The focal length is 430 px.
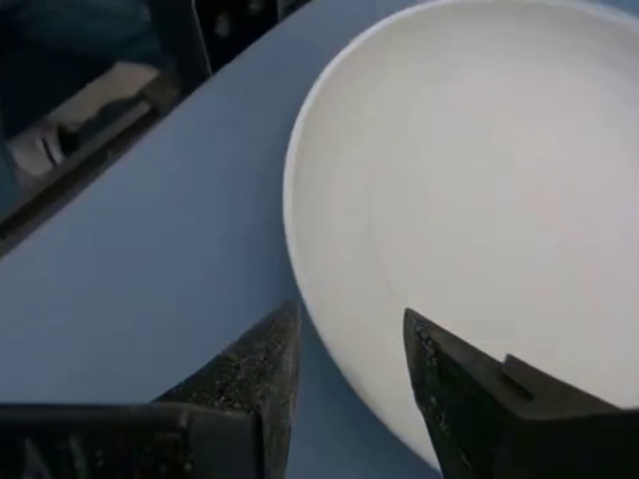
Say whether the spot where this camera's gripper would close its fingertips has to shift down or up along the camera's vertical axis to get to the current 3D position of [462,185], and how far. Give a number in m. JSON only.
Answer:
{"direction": "up", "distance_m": 0.040}

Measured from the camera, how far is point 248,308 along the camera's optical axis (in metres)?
0.146

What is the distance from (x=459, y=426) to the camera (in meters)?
0.076

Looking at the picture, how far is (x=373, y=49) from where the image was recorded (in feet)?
0.548

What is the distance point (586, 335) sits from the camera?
14.9 centimetres

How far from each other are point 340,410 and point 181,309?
0.061 m

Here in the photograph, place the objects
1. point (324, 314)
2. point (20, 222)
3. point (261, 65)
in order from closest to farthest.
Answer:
point (324, 314)
point (20, 222)
point (261, 65)

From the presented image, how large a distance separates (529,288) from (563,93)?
0.089 m

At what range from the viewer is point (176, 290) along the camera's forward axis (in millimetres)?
145

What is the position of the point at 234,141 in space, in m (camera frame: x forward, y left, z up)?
(0.171, 0.034, 0.039)

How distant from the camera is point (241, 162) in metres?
0.167

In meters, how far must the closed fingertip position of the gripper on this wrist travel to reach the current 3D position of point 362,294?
0.034

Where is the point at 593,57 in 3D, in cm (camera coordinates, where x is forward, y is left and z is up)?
(18.7, -11.5, 7.7)

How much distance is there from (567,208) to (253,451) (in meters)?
0.156

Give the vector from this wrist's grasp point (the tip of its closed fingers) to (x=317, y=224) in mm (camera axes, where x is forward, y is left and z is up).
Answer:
(36, 7, 25)

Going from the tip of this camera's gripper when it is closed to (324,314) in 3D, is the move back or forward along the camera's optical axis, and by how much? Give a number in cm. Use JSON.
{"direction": "forward", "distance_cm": 1.9}

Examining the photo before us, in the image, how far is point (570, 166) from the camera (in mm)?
176

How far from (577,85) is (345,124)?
105mm

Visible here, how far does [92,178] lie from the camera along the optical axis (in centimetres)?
15.9

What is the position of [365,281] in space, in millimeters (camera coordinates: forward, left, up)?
(145, -15, -14)

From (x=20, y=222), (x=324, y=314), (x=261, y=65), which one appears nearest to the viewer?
(x=324, y=314)

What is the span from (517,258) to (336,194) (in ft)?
0.228

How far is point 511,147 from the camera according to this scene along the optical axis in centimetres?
17.7

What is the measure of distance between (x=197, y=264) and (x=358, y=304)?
57mm

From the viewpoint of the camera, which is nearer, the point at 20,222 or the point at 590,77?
the point at 20,222

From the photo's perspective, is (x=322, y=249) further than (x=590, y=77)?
No
